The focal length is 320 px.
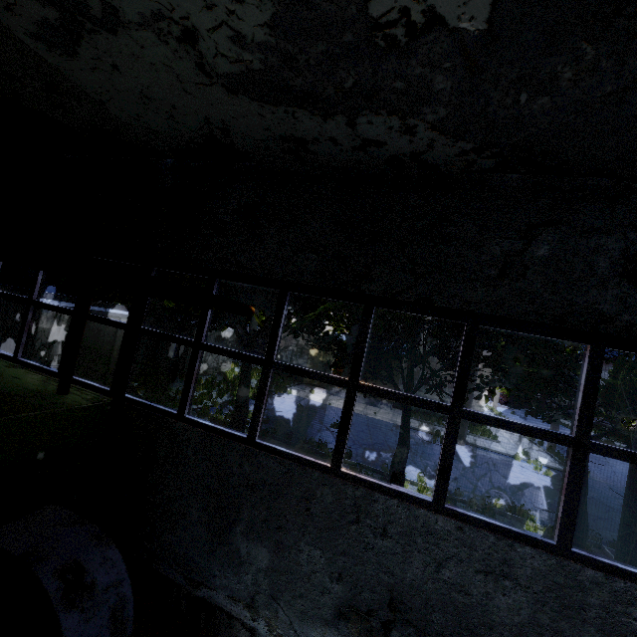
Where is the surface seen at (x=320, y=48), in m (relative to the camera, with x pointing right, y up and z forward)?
(0.02, 2.40, 2.83)

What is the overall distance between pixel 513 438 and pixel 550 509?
13.5 m

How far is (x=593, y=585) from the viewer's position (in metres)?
3.35

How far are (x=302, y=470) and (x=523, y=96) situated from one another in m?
4.82

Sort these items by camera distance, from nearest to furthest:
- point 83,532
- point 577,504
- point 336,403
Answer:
point 83,532
point 577,504
point 336,403

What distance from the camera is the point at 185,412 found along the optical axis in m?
5.07

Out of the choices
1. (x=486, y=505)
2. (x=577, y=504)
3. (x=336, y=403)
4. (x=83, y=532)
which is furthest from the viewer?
(x=336, y=403)

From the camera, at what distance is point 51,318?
12.6m

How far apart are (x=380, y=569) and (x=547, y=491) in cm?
1404

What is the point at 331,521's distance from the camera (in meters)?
4.18

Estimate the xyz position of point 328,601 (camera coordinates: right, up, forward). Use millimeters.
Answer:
(134, -3633, 4086)

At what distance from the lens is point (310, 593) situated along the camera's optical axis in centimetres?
416

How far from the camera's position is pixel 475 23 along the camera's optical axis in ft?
7.72

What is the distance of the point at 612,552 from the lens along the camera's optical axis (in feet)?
30.8

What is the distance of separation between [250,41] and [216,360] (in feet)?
74.0

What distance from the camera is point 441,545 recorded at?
12.4 ft

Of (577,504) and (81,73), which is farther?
(81,73)

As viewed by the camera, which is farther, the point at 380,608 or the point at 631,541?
the point at 631,541

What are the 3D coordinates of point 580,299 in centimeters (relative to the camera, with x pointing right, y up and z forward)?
(301, 22, 366)

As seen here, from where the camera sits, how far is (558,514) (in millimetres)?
3574

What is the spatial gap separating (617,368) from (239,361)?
4157 centimetres

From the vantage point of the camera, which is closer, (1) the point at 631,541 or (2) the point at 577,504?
(2) the point at 577,504

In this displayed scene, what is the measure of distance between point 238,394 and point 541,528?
1063 centimetres
